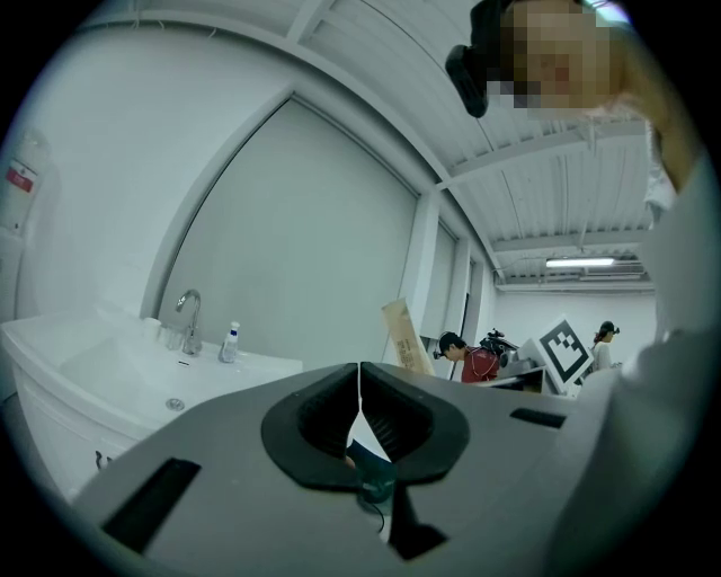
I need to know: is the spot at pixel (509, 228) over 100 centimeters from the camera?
yes
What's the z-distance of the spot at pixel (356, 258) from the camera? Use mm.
1150 millimeters
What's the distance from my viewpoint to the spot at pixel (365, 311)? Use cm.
118.9 centimeters
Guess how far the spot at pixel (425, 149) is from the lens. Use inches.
46.0 inches
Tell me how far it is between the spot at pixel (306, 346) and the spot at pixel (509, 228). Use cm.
281.2 centimeters
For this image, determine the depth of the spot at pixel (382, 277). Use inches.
50.5 inches
